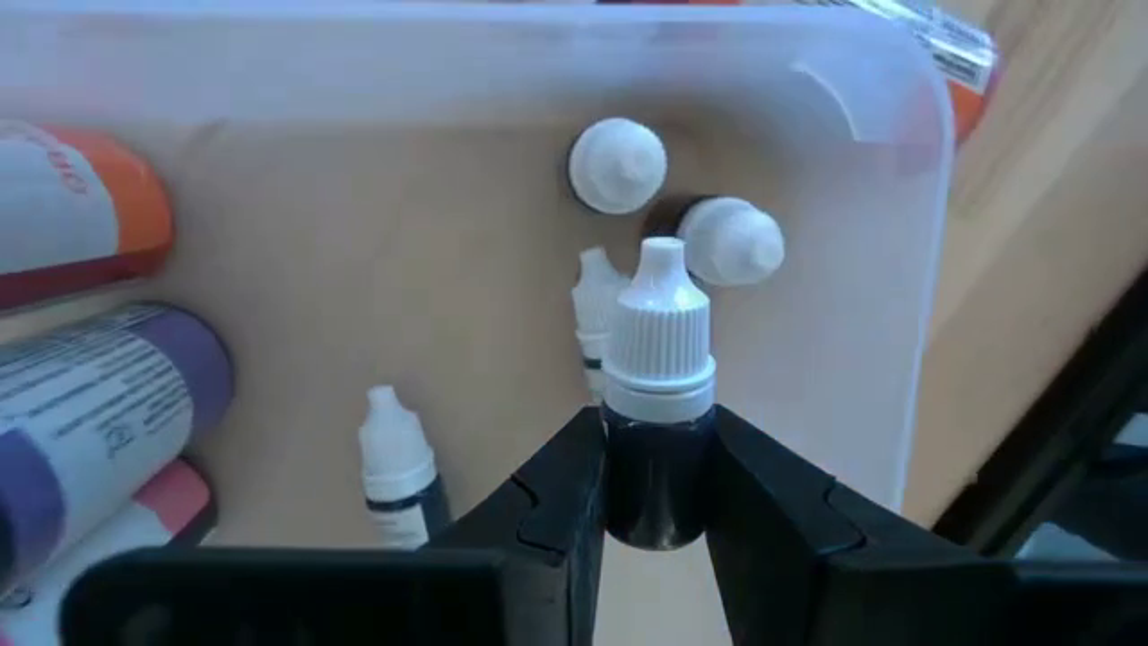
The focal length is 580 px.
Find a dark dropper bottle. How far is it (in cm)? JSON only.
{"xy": [659, 361], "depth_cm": 8.8}
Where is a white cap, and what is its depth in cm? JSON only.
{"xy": [747, 244], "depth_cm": 12.6}
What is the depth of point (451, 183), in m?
0.142
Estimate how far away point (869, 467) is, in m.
0.179
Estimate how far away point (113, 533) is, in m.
0.112
